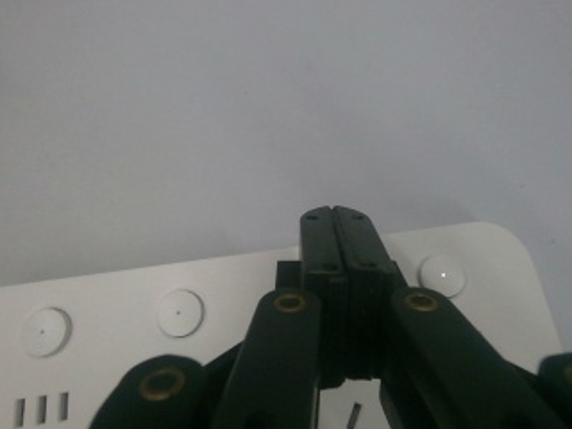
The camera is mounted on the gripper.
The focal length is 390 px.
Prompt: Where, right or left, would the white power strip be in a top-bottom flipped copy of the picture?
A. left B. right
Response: A.

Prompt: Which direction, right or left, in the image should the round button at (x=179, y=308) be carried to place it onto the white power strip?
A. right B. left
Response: B.

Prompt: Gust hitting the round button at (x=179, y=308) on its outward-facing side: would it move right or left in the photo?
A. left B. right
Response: B.

